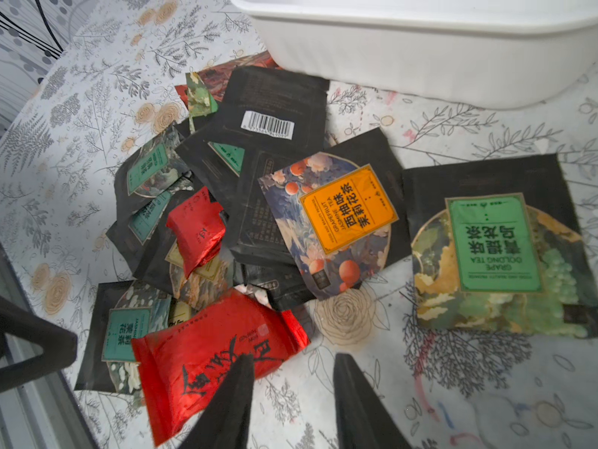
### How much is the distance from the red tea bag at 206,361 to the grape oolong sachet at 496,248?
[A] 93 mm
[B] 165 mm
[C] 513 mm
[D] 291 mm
B

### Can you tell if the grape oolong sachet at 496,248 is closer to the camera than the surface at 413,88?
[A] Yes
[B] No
A

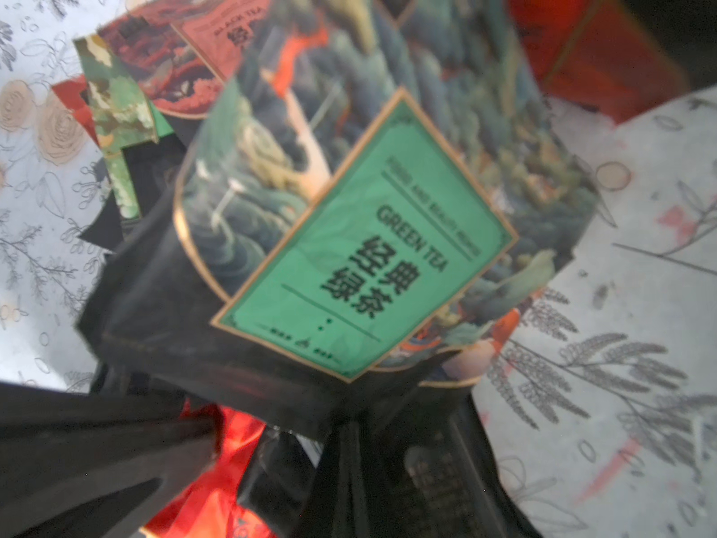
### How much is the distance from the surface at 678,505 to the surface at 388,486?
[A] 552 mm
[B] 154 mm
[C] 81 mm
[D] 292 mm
C

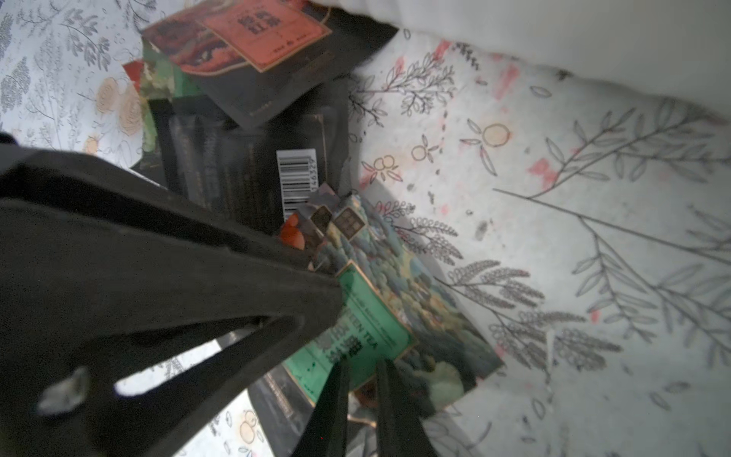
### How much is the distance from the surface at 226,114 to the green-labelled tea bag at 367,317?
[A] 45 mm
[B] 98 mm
B

